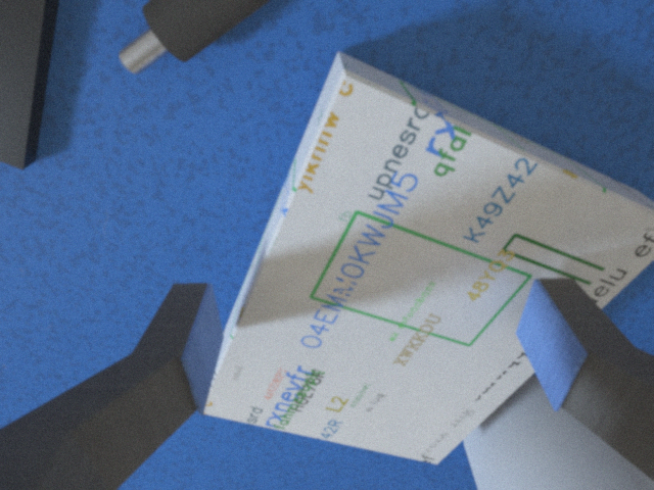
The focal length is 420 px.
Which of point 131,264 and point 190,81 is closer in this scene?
point 190,81

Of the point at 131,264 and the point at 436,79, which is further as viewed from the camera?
the point at 131,264

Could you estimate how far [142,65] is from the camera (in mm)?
86

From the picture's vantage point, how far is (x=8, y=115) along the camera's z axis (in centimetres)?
9.3

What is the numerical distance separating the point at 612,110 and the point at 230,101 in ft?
0.304

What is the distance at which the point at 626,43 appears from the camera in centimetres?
9.3

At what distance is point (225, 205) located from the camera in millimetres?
113

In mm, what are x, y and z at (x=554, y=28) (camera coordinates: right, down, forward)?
(50, -48, 91)

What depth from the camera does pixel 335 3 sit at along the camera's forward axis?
8.7cm

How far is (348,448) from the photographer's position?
18.2cm

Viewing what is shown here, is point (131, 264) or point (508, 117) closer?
point (508, 117)

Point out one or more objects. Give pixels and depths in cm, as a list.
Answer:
- box (412, 270): 10.2 cm

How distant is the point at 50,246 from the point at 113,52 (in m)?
0.060

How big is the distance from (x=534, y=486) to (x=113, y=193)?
0.510 feet

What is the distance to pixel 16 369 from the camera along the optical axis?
148 mm

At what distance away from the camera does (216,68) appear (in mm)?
94

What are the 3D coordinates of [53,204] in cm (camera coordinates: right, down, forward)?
(-7.3, -1.1, 11.2)

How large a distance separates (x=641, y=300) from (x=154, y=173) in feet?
0.511
